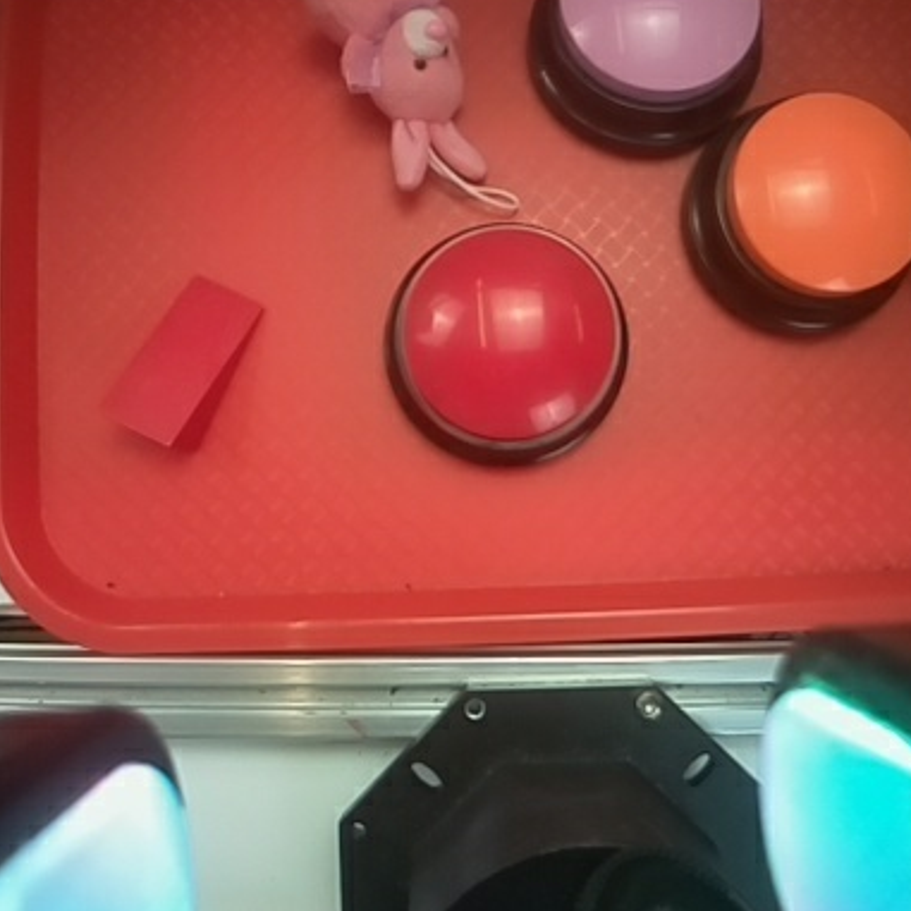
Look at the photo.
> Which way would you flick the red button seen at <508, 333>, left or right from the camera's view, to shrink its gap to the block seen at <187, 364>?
Left
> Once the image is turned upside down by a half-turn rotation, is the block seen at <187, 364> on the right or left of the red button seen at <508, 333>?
Right
